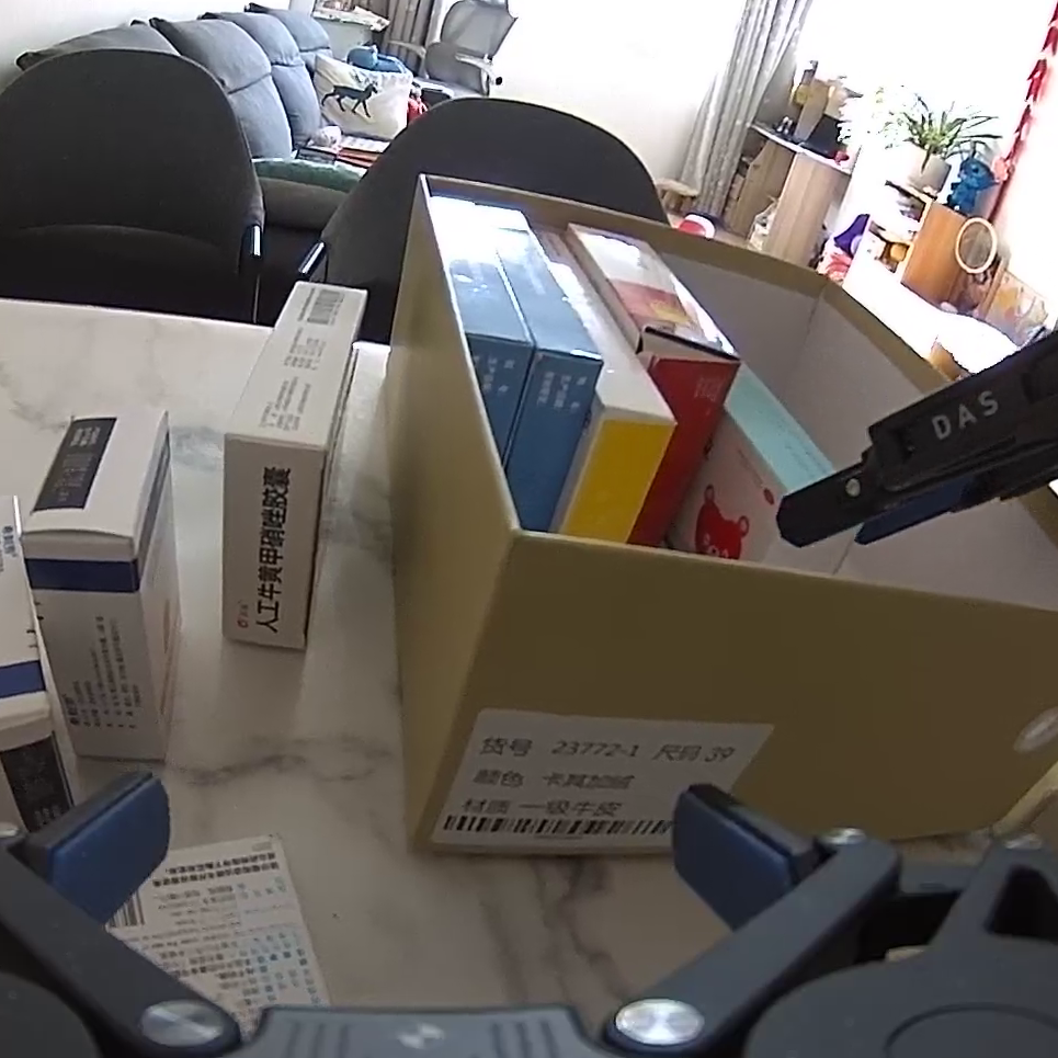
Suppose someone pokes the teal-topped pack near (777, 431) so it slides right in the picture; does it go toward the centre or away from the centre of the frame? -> away from the centre
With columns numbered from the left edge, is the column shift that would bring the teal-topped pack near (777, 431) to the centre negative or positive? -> negative
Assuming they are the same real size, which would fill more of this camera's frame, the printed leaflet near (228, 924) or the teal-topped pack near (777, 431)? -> the printed leaflet
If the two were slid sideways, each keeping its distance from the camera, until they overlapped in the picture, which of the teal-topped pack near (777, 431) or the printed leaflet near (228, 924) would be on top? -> the printed leaflet
